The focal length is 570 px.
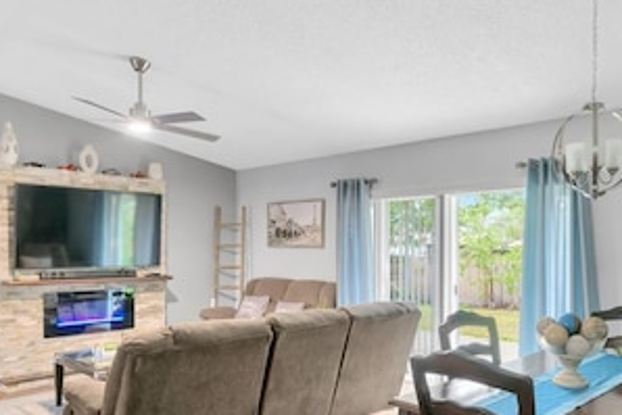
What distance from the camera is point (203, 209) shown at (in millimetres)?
7740

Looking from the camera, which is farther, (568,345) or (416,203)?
(416,203)

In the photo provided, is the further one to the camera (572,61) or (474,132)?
(474,132)

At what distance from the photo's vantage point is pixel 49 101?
250 inches

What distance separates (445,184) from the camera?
209 inches

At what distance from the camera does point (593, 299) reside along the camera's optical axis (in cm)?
403

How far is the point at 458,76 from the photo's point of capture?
395 cm

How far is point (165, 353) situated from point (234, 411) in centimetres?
68

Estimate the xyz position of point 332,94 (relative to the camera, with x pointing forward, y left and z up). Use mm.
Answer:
(4667, -205, 890)

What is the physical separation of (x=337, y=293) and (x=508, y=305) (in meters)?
1.89

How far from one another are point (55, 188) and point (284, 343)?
410cm

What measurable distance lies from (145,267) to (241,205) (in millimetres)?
1542

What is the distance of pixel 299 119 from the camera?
5.44m

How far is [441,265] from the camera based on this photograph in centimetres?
532

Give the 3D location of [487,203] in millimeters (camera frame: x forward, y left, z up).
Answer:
(5275, -1695, 30)

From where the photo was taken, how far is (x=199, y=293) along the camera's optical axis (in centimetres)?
767

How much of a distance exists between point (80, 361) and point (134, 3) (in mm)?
2724

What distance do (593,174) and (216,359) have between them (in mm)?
2077

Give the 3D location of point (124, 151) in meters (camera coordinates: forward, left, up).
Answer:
(7.14, 2.17, 0.64)

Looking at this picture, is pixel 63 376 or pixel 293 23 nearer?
pixel 293 23

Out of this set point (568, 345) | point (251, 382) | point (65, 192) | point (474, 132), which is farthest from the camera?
point (65, 192)

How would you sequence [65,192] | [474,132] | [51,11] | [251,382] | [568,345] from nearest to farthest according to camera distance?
1. [568,345]
2. [251,382]
3. [51,11]
4. [474,132]
5. [65,192]

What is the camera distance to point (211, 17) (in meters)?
3.77
